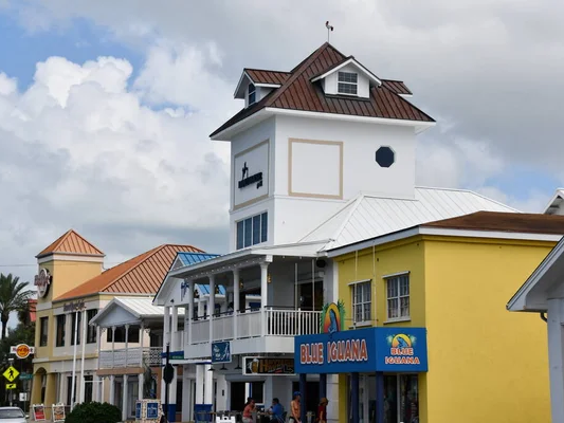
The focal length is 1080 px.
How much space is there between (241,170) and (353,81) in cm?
552

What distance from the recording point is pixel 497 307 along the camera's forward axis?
2888cm

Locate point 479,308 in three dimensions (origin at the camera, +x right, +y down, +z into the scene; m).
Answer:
(5.27, 2.58, 28.78)

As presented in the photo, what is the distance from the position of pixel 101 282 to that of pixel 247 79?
1115 inches

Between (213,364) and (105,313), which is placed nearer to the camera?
(213,364)

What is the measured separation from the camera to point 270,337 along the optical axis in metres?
33.8

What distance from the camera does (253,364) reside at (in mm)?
34156

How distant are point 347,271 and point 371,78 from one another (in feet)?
32.2

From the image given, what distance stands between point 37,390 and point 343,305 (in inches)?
1708

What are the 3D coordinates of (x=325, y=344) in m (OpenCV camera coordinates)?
(1.24, 3.80, 30.98)

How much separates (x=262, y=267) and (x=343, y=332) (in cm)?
550

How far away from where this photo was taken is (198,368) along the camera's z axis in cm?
4687

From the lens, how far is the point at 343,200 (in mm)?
39095

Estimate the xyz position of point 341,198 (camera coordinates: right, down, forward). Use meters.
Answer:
(2.14, -0.48, 39.09)

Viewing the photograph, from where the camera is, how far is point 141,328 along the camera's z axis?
5275 centimetres

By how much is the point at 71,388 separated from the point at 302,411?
119 ft

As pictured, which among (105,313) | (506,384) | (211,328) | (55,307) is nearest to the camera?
(506,384)

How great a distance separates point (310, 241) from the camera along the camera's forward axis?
3525 centimetres

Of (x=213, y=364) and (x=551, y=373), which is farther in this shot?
(x=213, y=364)

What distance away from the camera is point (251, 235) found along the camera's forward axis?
1598 inches

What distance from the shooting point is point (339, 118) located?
39095 millimetres

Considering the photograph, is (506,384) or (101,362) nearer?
(506,384)

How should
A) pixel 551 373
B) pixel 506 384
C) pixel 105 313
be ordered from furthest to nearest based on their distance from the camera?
1. pixel 105 313
2. pixel 506 384
3. pixel 551 373
